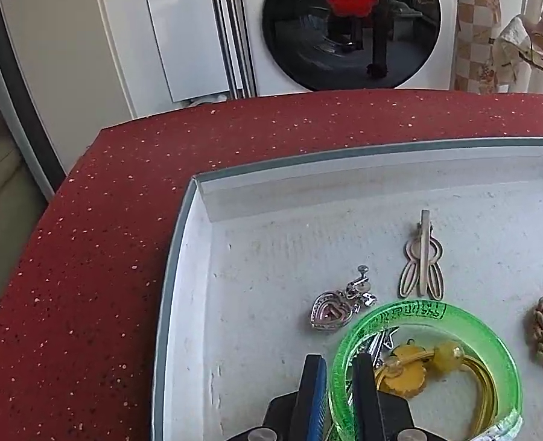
From the viewpoint of this photo, the mop @ [218, 15] is 754 millimetres away.
The distance from the heart pendant @ [327, 310] to the round red speckled table @ [95, 279] is 153 millimetres.
Between the shallow white tray @ [276, 230] and the spot at [531, 94], the one that comes first in depth is the shallow white tray @ [276, 230].
The spot at [158, 367] is at a depth of 128 millimetres.
